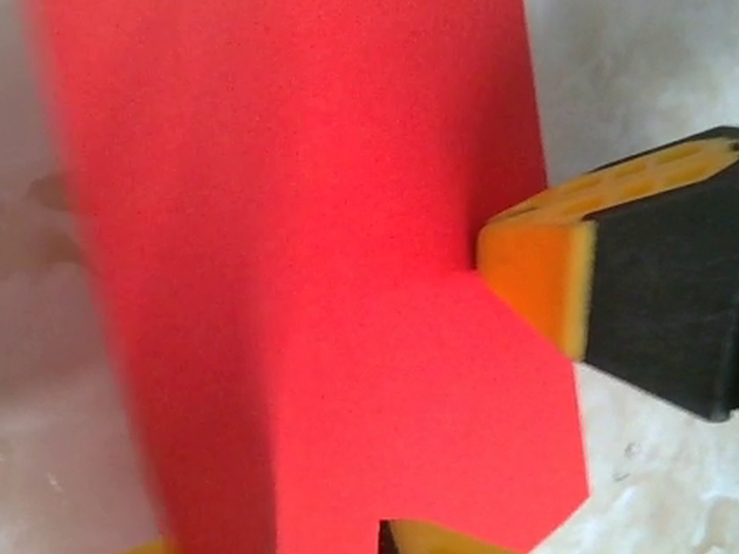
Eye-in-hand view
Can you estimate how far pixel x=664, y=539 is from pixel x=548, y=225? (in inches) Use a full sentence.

Between pixel x=548, y=225 and pixel x=664, y=539, the distance is 7.6 in.

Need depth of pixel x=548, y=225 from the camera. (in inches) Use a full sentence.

Seen from the camera, pixel x=548, y=225 lies at a depth of 6.4 in.

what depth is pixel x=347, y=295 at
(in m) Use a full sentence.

The depth of pixel x=347, y=295 is 0.162 m.

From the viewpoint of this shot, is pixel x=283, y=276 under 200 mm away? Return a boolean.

true

